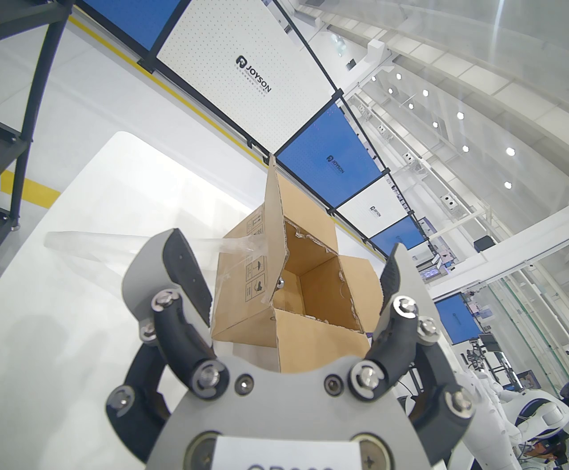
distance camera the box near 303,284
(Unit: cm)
68.3 centimetres.
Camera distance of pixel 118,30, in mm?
1615 millimetres.
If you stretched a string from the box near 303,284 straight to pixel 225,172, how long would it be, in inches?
62.6 inches.
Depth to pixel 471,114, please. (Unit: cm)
457.5 centimetres.
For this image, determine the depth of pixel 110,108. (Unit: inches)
52.3 inches.
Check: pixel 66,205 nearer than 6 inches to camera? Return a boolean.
False
